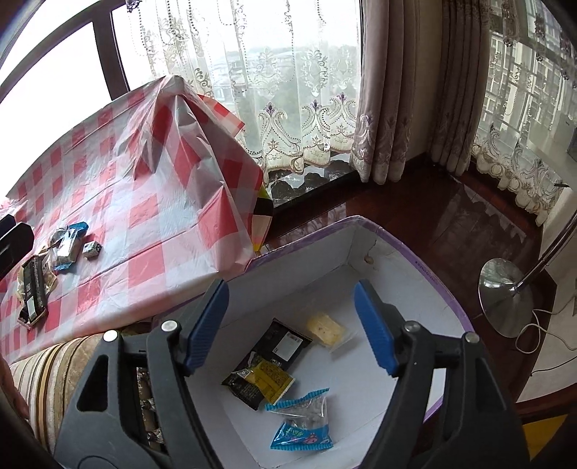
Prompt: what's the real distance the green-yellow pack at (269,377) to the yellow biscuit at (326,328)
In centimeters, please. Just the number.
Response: 10

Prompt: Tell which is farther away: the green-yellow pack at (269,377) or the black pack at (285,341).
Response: black pack

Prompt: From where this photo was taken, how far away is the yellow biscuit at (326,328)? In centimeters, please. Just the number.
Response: 28

